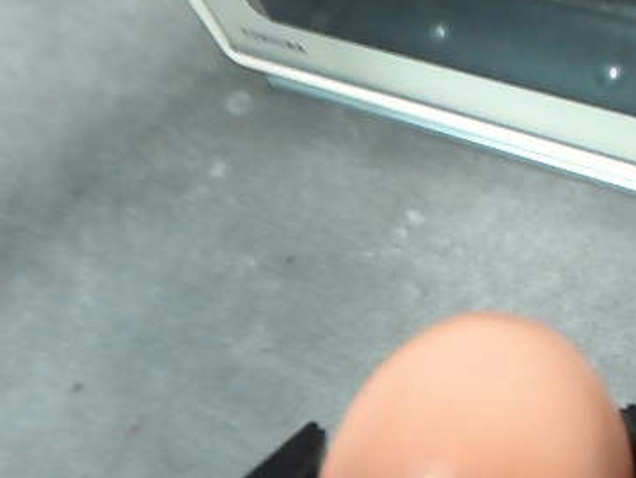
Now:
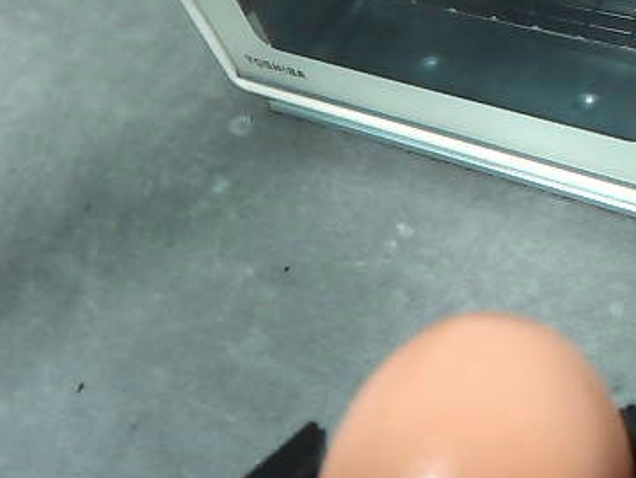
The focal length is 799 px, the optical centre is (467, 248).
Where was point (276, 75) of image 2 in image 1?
[273, 49]
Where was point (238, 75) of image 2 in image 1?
[234, 49]
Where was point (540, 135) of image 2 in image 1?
[562, 117]
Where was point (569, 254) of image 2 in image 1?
[592, 244]
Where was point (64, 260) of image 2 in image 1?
[56, 250]
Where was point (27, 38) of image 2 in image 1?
[13, 9]
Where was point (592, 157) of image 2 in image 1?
[618, 140]
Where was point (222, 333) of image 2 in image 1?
[224, 329]
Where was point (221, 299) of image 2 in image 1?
[221, 292]
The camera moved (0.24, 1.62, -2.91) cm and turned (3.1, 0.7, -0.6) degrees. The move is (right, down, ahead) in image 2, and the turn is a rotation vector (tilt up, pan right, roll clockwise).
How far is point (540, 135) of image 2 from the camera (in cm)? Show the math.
In image 1: (562, 117)
Lens distortion: small
With the camera's turn undone = (562, 117) rotated by (-3.1, -0.7, 0.6) degrees = (553, 162)
Disparity in y = 162 - 135 = 27 px
Pixels from centre = 162 - 248 = -86 px
Depth = (focal length × move down - pixels from centre × move ahead) / disparity = (799 × 1.62 - (-86) × (-2.91)) / 27 = (1294.38 - 250.26) / 27 = 1044.12 / 27 = 38.7 cm
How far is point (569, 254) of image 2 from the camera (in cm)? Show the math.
In image 1: (592, 244)
Lens distortion: small
With the camera's turn undone = (592, 244) rotated by (-3.1, -0.7, 0.6) degrees = (582, 288)
Disparity in y = 288 - 254 = 34 px
Pixels from centre = 288 - 248 = 40 px
Depth = (focal length × move down - pixels from centre × move ahead) / disparity = (799 × 1.62 - 40 × (-2.91)) / 34 = (1294.38 - (-116.4)) / 34 = 1410.78 / 34 = 41.5 cm
